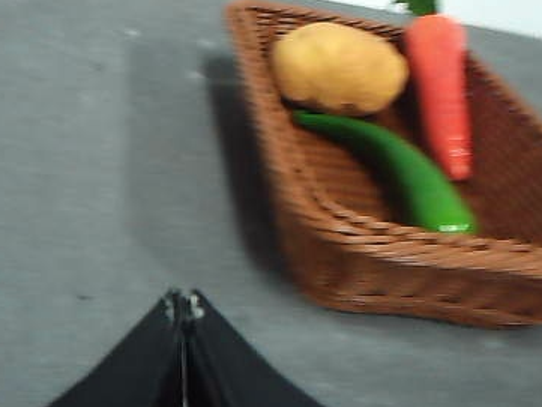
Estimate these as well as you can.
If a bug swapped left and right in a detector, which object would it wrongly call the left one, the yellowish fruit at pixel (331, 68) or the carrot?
the carrot
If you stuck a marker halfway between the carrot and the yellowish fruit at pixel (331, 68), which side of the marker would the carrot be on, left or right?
right
